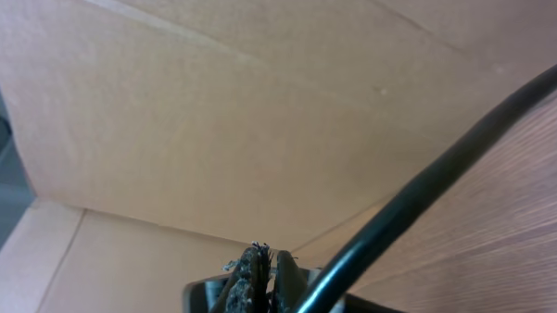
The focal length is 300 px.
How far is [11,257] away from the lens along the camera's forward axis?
81.9 centimetres

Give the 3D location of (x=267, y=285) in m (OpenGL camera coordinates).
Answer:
(-0.003, -0.031, -0.073)

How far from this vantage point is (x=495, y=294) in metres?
0.437

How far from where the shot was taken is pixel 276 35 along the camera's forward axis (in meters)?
0.370

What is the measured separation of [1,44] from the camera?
38.8 cm

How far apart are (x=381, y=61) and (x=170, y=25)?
0.271 m

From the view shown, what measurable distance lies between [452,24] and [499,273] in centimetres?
35.7

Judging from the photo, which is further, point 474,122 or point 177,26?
point 474,122

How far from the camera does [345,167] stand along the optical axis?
60.7 cm

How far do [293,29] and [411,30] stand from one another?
140 millimetres

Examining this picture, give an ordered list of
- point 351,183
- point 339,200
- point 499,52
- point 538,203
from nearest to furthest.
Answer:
1. point 499,52
2. point 538,203
3. point 351,183
4. point 339,200

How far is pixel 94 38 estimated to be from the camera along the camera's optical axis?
378mm

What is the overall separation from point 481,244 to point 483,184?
3.79 inches

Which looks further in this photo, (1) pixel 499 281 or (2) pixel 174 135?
(2) pixel 174 135

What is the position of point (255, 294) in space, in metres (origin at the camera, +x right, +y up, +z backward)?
(-0.005, -0.030, -0.066)

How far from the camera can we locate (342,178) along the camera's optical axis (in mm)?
641

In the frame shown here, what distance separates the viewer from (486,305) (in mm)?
445

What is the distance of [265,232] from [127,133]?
53.3 centimetres

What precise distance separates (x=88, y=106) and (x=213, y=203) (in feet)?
1.254

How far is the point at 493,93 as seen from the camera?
43.6 cm

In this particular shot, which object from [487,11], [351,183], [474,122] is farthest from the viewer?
[351,183]

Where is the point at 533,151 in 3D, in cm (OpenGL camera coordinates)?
(37.0, 0.7, -43.7)

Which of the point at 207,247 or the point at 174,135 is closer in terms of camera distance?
the point at 174,135
